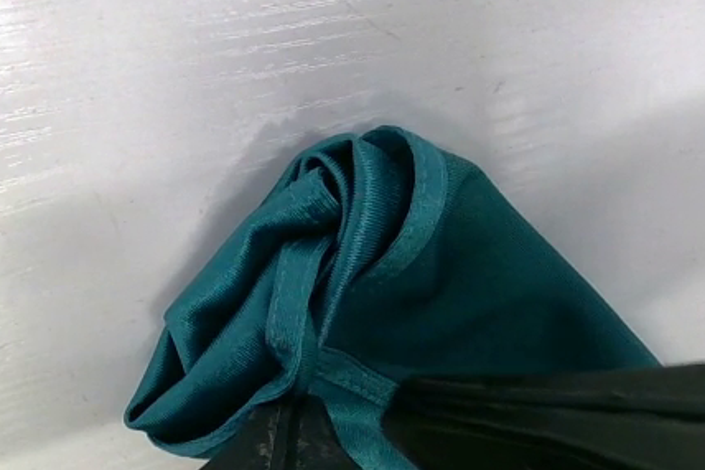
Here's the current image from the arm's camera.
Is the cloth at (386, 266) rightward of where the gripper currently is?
Yes

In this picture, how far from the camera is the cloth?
13.4 centimetres from the camera.

